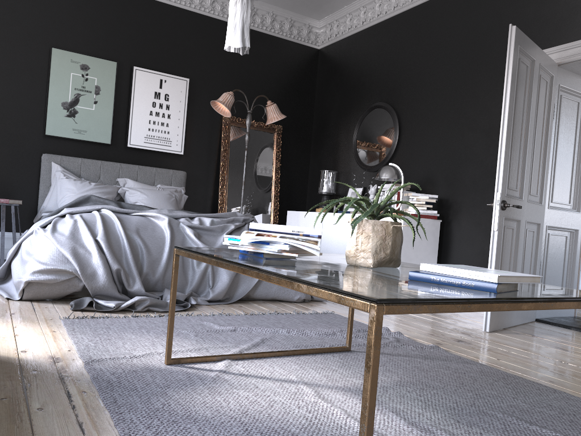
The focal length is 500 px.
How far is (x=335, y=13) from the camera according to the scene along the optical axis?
24.7 ft

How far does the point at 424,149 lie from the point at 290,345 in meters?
3.78

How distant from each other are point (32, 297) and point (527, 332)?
3783 mm

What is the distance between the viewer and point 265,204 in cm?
757

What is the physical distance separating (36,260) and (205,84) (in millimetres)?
4196

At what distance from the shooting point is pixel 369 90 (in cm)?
692

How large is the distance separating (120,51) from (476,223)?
16.0 ft

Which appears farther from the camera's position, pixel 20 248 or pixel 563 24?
pixel 563 24

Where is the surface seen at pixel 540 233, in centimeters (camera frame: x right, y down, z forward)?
(228, 5, 457)

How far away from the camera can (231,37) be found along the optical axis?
3372 mm

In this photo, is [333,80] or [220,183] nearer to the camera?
[220,183]

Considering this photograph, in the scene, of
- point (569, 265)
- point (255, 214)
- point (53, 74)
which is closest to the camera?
point (569, 265)

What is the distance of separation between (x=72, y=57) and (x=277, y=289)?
13.4 feet

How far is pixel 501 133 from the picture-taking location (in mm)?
3864

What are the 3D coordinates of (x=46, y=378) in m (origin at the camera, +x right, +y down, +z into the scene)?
(-1.00, 0.62, 2.07)

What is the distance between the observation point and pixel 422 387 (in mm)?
2344

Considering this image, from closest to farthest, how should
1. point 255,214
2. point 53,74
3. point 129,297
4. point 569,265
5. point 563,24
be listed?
point 129,297, point 563,24, point 569,265, point 53,74, point 255,214

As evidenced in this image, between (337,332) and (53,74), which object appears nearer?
(337,332)

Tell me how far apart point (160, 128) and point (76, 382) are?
5211mm

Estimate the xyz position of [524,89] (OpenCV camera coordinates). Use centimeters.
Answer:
(191, -113, 411)

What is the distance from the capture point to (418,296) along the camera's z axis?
1.25m

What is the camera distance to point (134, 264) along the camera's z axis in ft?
12.5

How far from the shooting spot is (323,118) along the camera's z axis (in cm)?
785
